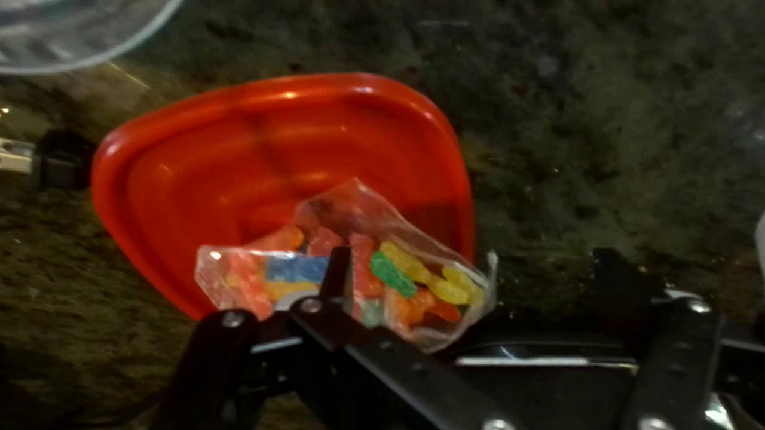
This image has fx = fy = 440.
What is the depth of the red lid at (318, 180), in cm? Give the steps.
Actual span ≈ 15.1 cm
Edges: (105, 227), (459, 149)
Span in pixels = √((459 - 105)² + (227 - 149)²) = 362 px
Depth = focal length × actual span / span in pixels = 440 × 15.1 / 362 = 18.4 cm
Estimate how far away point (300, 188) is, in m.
0.194
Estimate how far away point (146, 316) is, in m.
0.271
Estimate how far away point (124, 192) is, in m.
0.180
